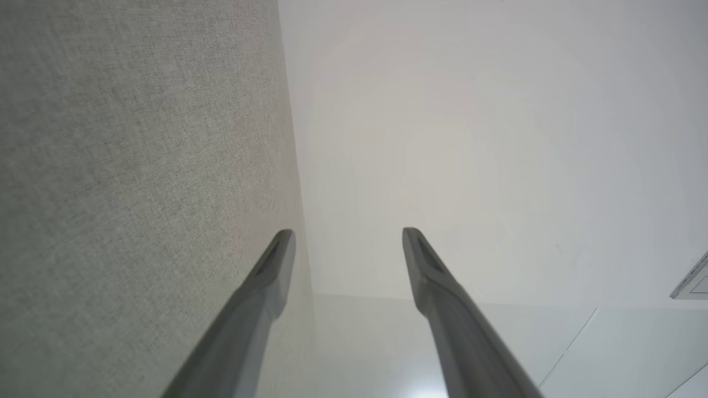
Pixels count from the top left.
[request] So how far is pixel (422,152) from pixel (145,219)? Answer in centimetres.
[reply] 51.4 cm
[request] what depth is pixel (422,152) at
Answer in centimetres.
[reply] 57.6 cm
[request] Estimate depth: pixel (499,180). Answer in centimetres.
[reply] 56.2 cm
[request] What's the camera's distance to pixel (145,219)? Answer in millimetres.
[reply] 142 mm
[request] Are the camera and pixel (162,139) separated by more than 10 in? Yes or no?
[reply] no
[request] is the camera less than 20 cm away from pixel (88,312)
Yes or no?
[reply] yes
